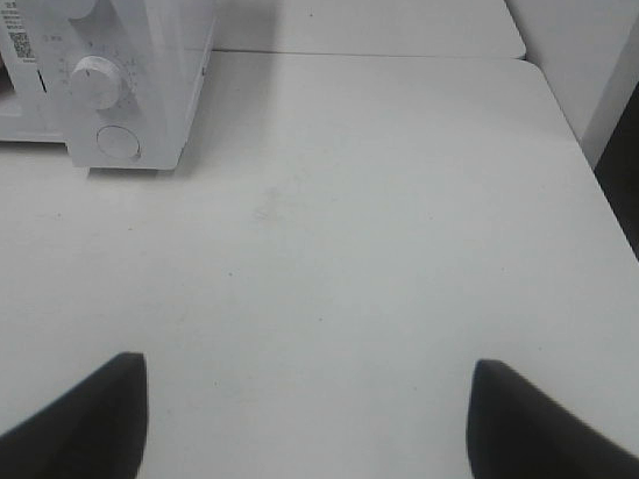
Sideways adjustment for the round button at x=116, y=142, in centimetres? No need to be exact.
16 to the left
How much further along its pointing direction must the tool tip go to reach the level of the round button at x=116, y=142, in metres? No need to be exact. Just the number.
0.41
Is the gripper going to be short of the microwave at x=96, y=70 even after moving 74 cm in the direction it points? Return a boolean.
false
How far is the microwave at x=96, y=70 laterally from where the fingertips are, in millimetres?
157 to the left
